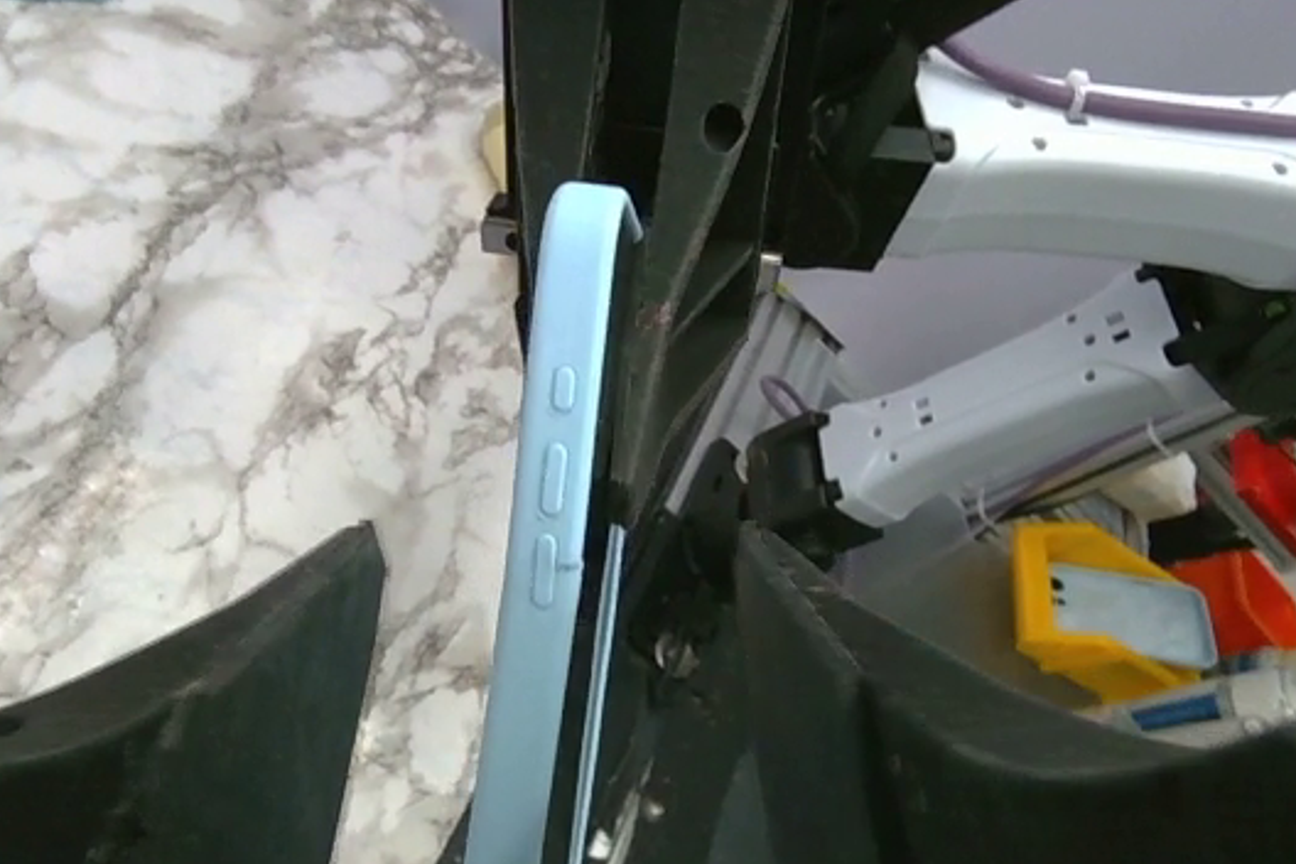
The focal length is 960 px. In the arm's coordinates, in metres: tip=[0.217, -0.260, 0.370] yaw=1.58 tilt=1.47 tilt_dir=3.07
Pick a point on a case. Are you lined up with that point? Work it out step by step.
Case: pixel (555, 423)
Spot straight below the gripper: (557, 552)
Error right in the picture ≈ -0.008 m
Error up in the picture ≈ 0.014 m
Picture right, in the arm's axes = (cos(yaw), sin(yaw)) = (cos(1.58), sin(1.58)) = (-0.009, 1.000)
Picture up, in the arm's axes = (-sin(yaw), cos(yaw)) = (-1.000, -0.009)
Move = error right × picture right + error up × picture up = -0.008 × (-0.009, 1.000) + 0.014 × (-1.000, -0.009) = (-0.014, -0.008) m
Goal = tip + move = (0.217, -0.260) + (-0.014, -0.008) = (0.203, -0.268) m
Length of the move = √((-0.014)² + (-0.008)²) = 0.016 m
Lined up (within 0.02 m)? 0.016 < 0.02, so yes
